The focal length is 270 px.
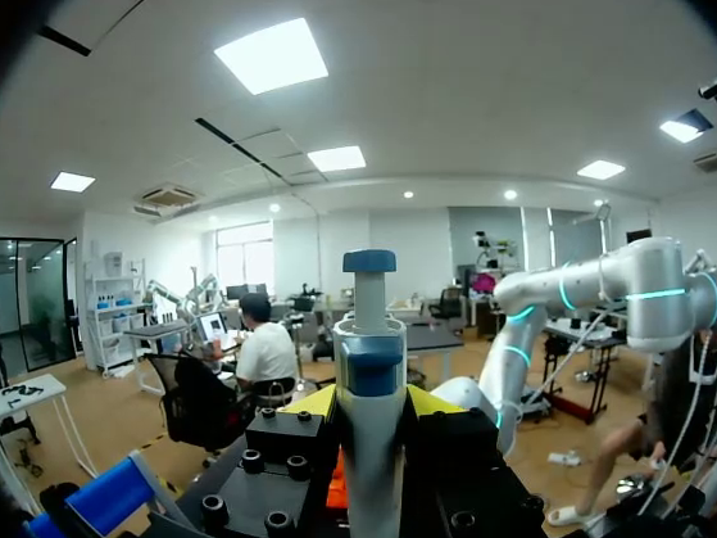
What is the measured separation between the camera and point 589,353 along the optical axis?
2.73 metres

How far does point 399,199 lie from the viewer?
472.4cm

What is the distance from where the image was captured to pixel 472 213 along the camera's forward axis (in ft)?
17.07

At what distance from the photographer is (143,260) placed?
378.8cm

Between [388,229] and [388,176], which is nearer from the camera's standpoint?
[388,176]

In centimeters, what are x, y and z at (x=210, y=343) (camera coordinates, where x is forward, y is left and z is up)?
(178.8, 112.0, -54.3)

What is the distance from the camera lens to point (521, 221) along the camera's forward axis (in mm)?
5103

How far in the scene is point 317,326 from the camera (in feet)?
13.00

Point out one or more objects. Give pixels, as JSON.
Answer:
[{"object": "pipette", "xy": [370, 401]}]

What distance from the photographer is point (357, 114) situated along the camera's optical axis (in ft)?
7.04

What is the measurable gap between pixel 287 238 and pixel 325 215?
88.7 cm

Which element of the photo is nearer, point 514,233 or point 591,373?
point 591,373

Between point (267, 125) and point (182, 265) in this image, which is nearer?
point (267, 125)

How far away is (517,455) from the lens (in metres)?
1.28

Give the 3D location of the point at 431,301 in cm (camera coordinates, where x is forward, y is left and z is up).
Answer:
(486.2, -134.2, -58.4)

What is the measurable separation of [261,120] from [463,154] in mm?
2317

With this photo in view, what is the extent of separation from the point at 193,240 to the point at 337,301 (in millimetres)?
3730

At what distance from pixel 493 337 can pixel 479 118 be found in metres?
3.67
